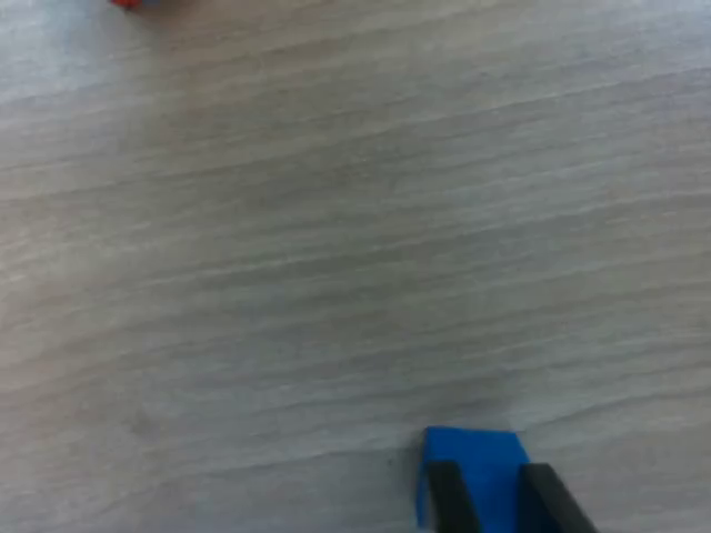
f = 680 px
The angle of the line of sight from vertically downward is 12 deg.
